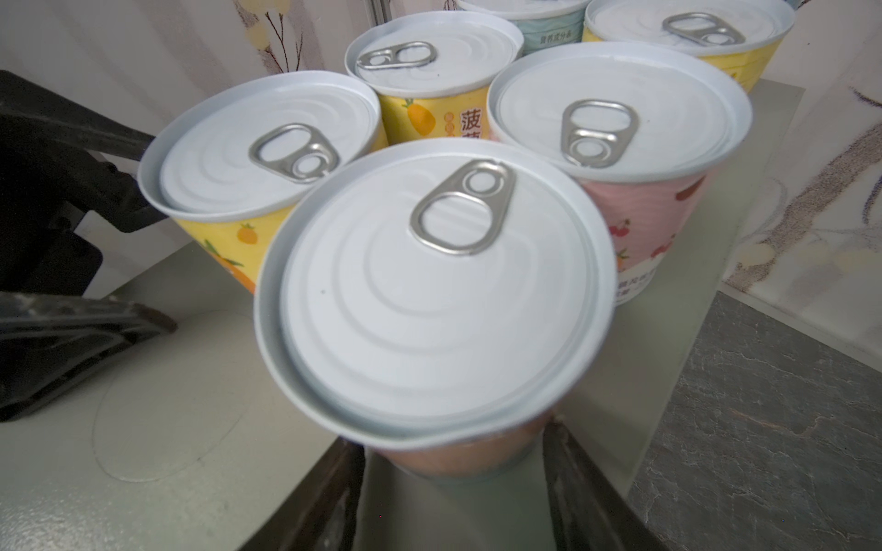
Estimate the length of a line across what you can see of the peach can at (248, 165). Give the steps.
Actual span ~ 7.7 cm
Endpoints: (188, 233), (332, 73)
Apparent span = sqrt((332 - 188)**2 + (233 - 73)**2) = 215 px
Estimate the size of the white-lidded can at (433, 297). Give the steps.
Actual span ~ 7.6 cm
Endpoints: (333, 431), (539, 158)
Apparent span = sqrt((539 - 333)**2 + (431 - 158)**2) = 342 px
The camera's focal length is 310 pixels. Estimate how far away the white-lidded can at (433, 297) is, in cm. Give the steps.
Distance from the camera = focal length * actual span / apparent span = 310 * 7.6 / 342 = 6.9 cm
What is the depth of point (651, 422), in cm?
10.1
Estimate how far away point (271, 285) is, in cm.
7.0
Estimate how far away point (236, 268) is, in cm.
10.2
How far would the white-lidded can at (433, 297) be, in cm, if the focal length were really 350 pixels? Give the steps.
Distance from the camera = focal length * actual span / apparent span = 350 * 7.6 / 342 = 7.8 cm
